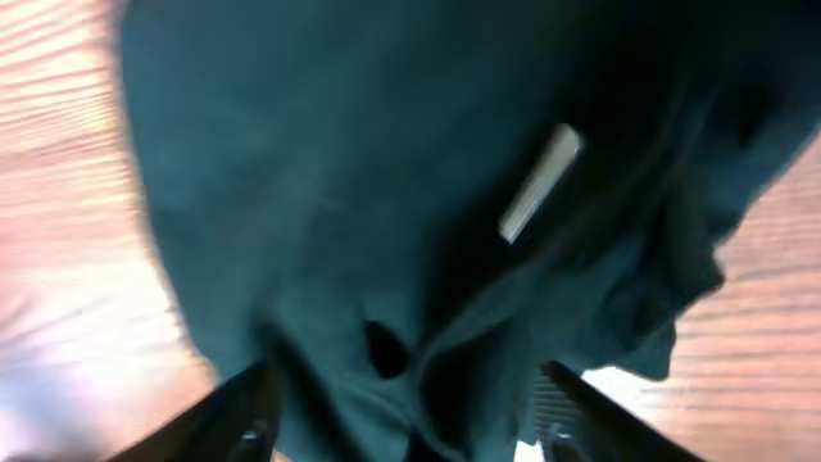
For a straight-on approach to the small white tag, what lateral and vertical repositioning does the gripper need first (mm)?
Right: 45 mm, then up: 26 mm.
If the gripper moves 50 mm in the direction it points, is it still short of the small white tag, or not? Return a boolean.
True
